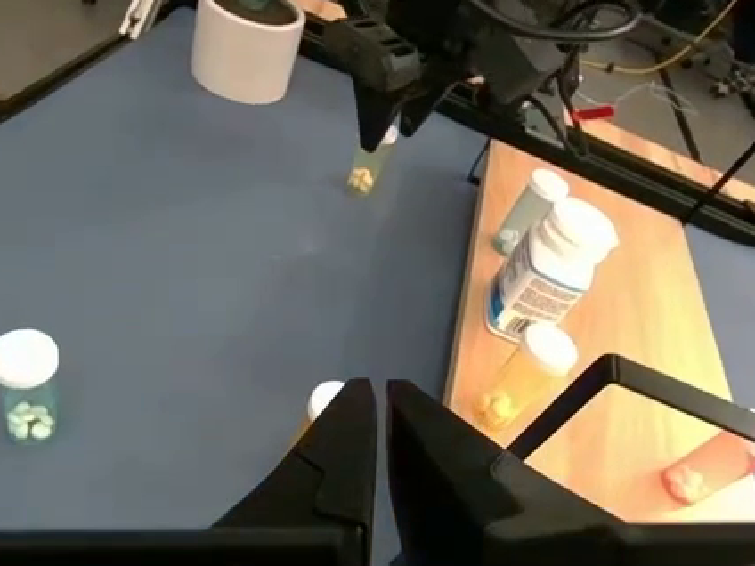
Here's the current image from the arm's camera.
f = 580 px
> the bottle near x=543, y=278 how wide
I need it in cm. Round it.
roughly 4 centimeters
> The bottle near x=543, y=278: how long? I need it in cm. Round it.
roughly 9 centimeters
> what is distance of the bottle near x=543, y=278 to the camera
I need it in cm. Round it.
roughly 32 centimeters
